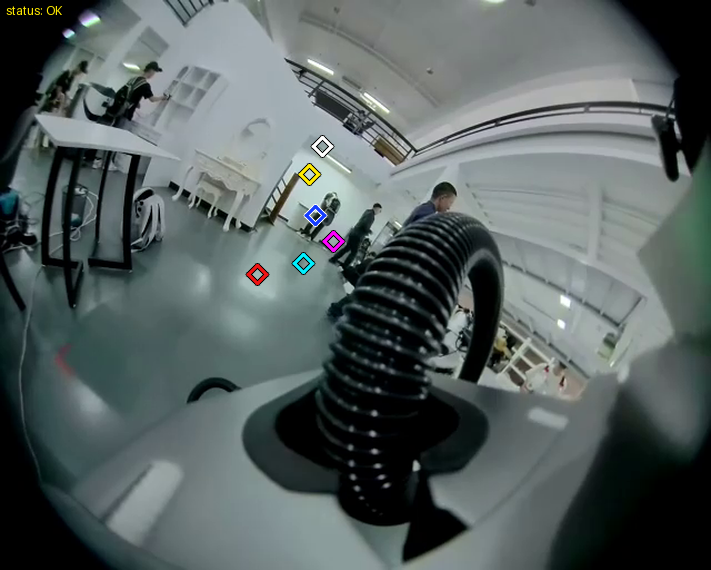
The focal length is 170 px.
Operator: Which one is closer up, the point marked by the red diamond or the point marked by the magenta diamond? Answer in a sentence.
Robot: Pretty sure it's the point marked by the red diamond.
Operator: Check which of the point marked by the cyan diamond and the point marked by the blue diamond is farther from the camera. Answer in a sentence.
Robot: It would be the point marked by the blue diamond.
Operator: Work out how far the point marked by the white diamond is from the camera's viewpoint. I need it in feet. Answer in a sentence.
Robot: The camera is 12.5 ft from the point marked by the white diamond.
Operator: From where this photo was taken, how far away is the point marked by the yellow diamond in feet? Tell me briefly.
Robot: Around 13.6 ft.
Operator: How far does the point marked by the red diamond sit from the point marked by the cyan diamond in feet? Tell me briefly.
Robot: About 3.9 ft.
